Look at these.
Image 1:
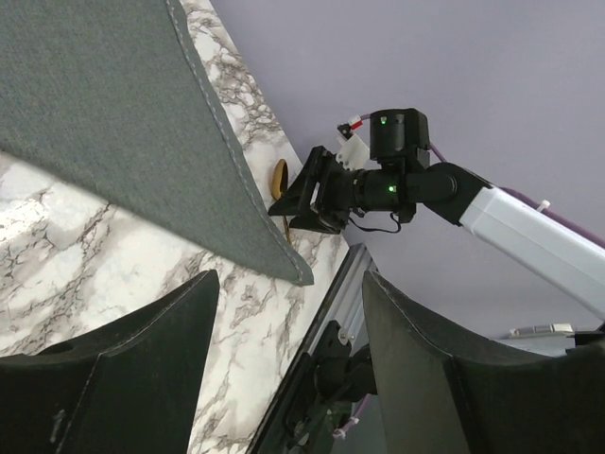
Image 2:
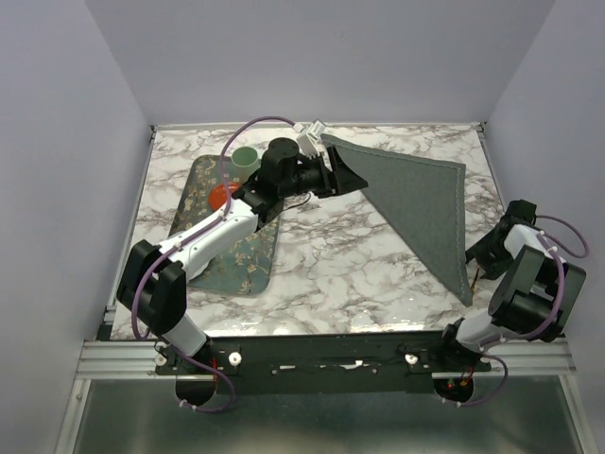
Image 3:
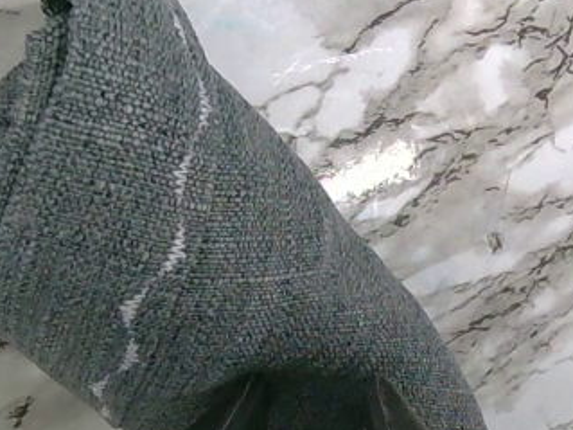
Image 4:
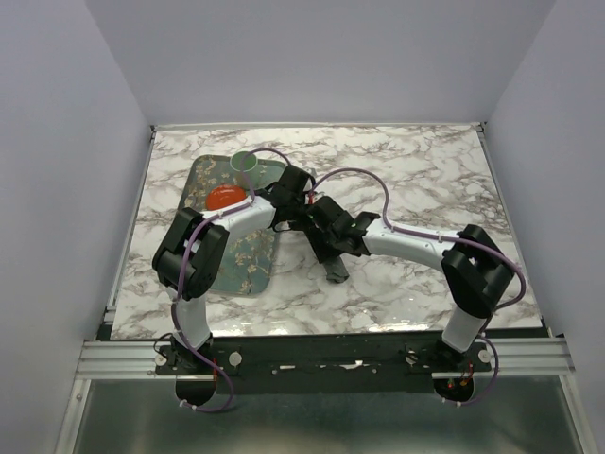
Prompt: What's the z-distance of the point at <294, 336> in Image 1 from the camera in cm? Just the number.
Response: 55.5

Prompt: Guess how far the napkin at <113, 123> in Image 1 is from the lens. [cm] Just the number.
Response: 39.9

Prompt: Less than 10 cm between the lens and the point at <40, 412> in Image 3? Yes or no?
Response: no

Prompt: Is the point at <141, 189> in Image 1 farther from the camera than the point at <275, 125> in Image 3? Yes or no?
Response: yes

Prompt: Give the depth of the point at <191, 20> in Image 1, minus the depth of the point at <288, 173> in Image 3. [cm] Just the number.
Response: 40.1

